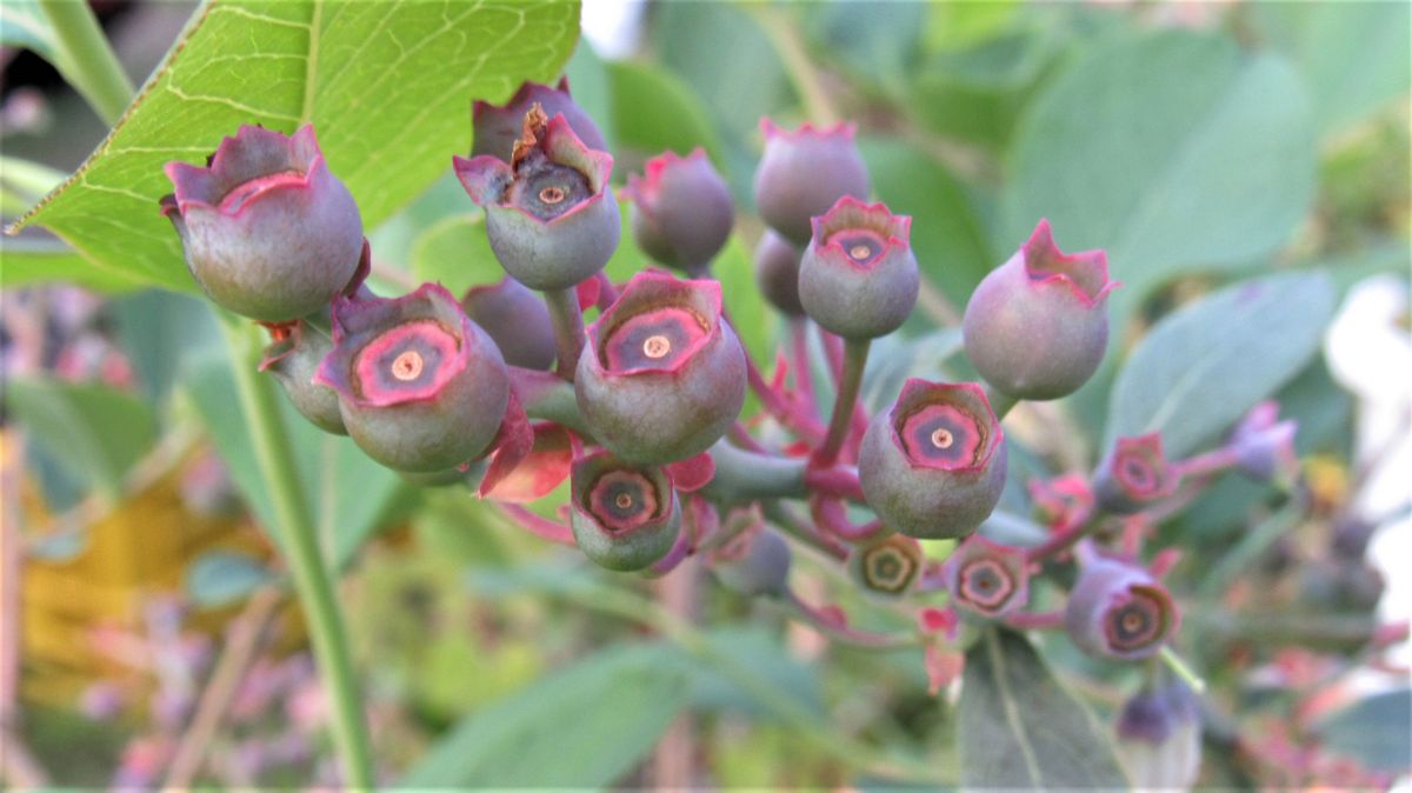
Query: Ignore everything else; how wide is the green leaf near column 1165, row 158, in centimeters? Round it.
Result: 3 centimeters
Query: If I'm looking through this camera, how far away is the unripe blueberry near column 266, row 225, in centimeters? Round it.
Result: 9 centimeters
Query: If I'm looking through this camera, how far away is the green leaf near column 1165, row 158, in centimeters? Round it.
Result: 19 centimeters
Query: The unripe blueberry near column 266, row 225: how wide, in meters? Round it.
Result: 0.01 meters
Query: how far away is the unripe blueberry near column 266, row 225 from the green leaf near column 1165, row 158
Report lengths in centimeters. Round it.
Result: 12 centimeters
